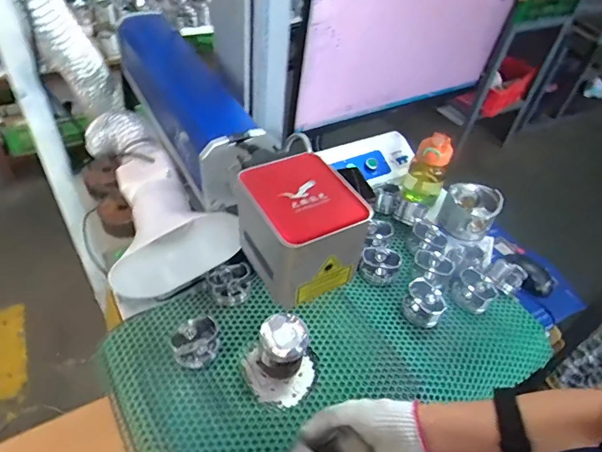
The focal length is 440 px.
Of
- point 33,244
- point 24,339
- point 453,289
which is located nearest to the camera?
point 453,289

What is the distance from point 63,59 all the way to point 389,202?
27.88 inches

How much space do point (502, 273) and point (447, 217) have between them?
0.636 ft

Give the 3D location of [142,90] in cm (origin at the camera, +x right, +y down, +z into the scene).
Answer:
(-28.6, -24.5, 78.9)

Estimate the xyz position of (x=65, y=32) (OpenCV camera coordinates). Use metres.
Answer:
(-0.402, -0.331, 0.748)

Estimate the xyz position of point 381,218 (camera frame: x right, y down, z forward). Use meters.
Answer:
(0.175, -0.016, 0.959)

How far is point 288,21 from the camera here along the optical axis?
24.59 inches

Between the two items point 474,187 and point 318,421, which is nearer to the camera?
point 318,421

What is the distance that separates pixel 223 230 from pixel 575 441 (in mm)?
477

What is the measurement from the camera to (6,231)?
2294 mm

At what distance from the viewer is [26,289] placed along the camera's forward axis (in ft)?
7.87

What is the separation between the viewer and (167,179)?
0.63m

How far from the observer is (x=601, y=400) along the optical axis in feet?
1.39

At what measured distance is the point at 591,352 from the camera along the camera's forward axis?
137.8cm

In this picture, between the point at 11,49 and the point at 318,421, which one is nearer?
the point at 318,421

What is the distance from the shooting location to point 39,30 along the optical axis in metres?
0.71

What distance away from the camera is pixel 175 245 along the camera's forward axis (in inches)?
25.06

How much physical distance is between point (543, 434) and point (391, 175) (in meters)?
0.78

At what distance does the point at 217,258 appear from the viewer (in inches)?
25.87

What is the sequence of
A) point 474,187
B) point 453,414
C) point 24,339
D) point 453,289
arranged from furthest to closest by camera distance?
point 24,339 > point 474,187 > point 453,289 > point 453,414

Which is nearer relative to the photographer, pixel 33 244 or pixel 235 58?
pixel 235 58

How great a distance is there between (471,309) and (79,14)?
2.21 meters

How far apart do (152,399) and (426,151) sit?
0.73 meters
